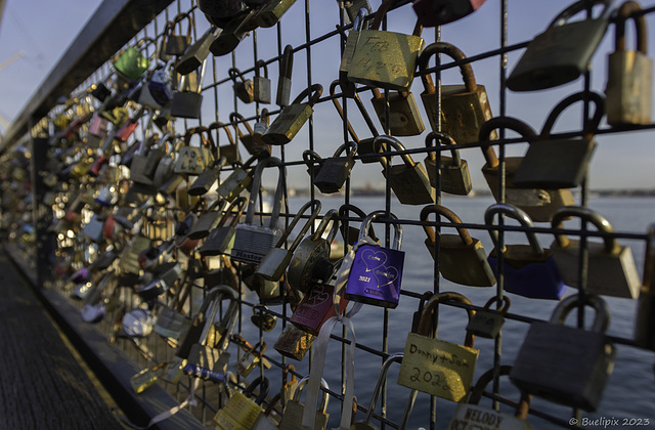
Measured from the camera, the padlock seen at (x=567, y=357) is 28.5 centimetres away.
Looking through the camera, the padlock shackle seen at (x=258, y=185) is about 51.6 centimetres away.
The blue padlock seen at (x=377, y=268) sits 37.8 centimetres from the camera.
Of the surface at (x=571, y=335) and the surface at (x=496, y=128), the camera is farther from the surface at (x=496, y=128).
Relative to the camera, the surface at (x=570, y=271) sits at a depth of 31.6 centimetres.
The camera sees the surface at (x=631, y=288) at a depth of 29.3 centimetres.
